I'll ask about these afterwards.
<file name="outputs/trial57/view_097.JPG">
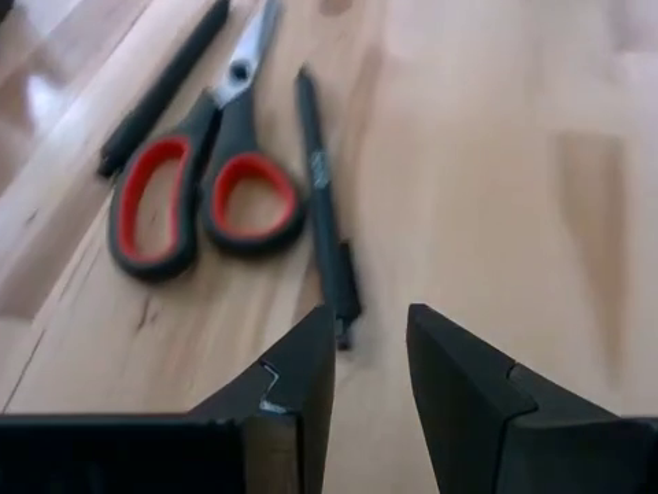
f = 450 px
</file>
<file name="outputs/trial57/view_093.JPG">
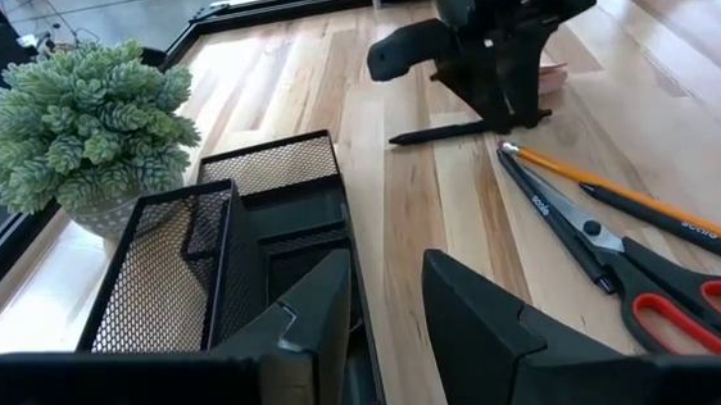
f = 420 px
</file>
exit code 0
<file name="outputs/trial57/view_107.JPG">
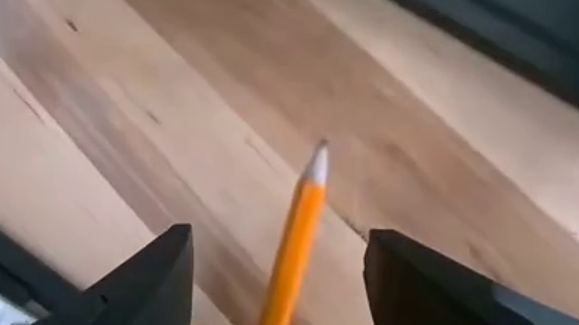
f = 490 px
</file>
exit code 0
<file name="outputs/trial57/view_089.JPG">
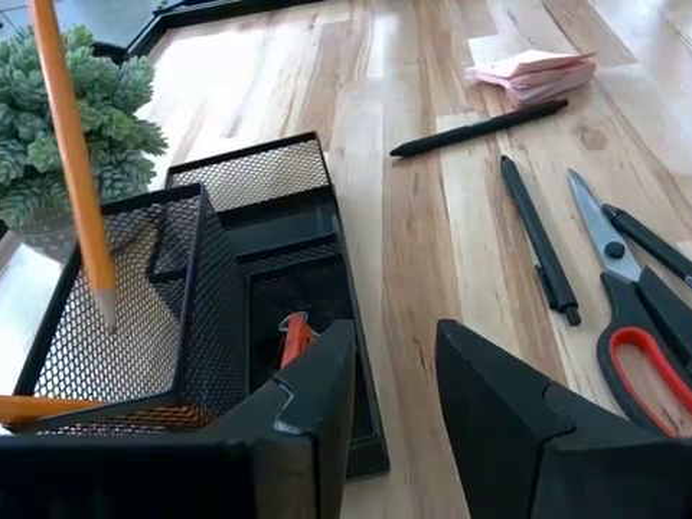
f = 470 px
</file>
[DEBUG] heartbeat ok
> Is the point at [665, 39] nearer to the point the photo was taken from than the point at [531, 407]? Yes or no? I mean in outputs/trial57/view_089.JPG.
no
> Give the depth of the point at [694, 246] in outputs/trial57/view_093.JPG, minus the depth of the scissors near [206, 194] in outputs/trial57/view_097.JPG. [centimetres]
7.6 cm
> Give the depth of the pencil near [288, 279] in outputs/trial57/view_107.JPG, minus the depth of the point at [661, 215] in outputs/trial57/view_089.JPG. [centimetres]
-13.9 cm
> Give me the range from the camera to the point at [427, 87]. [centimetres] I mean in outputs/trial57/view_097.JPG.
approximately 22.3 cm
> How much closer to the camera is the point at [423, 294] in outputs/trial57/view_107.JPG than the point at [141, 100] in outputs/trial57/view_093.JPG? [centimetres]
21.7 cm
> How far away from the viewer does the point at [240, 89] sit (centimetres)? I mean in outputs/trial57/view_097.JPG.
approximately 21.5 cm
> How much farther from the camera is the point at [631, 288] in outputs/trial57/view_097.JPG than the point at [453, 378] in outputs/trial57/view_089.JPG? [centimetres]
6.9 cm
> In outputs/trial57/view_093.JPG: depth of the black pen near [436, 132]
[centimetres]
approximately 37.1 cm
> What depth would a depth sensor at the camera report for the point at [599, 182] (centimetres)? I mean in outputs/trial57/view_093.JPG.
approximately 29.7 cm
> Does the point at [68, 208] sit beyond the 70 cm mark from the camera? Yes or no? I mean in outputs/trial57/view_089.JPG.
no
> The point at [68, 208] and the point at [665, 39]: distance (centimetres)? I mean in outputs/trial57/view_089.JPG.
approximately 49.5 cm
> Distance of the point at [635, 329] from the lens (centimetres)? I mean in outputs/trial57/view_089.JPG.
approximately 21.8 cm
